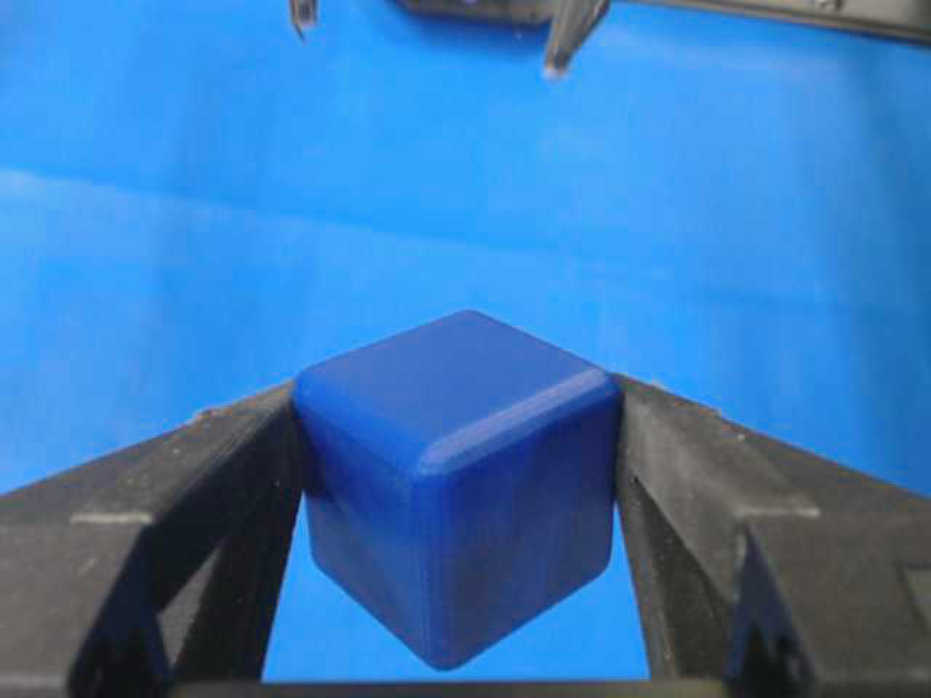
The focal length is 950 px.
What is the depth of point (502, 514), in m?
0.14
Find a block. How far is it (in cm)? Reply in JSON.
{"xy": [453, 482], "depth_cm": 13.0}
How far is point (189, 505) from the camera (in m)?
0.10
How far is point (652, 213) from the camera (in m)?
0.56
